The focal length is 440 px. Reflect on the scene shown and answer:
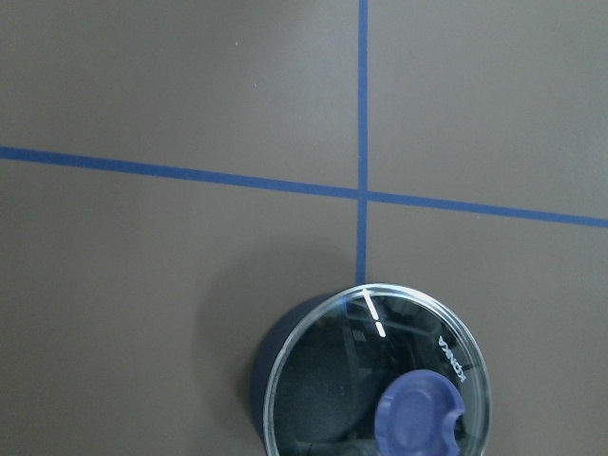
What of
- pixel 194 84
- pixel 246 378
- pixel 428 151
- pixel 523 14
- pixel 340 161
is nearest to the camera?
pixel 246 378

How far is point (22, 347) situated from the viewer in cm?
32.8

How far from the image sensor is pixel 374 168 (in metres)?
0.440

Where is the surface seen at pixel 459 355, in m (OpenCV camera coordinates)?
(0.125, 0.101, 0.354)

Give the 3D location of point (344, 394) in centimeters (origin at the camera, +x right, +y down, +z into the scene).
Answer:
(3.5, 14.4, 38.5)

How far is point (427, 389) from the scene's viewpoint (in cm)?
27.6

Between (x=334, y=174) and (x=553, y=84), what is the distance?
314 millimetres

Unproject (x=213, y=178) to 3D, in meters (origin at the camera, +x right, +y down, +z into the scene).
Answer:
(-0.080, -0.046, 0.390)

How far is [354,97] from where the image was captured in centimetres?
44.5

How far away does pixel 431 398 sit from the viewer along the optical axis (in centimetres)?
27.7

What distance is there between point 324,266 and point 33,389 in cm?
25.0

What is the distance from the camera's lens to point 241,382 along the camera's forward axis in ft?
1.217

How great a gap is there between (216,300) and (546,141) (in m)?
0.416

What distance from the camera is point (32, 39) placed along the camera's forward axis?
1.190 feet

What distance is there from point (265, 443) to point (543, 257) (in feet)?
1.205

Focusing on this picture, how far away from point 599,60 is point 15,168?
2.178ft

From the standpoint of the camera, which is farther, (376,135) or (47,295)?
(376,135)

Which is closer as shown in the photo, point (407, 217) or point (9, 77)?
point (9, 77)

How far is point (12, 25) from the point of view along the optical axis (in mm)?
360

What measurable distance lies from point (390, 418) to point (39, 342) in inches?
10.33

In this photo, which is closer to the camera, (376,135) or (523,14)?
(376,135)

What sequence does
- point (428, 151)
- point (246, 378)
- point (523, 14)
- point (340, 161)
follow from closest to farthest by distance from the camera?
point (246, 378) < point (340, 161) < point (428, 151) < point (523, 14)

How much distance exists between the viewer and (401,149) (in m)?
0.452
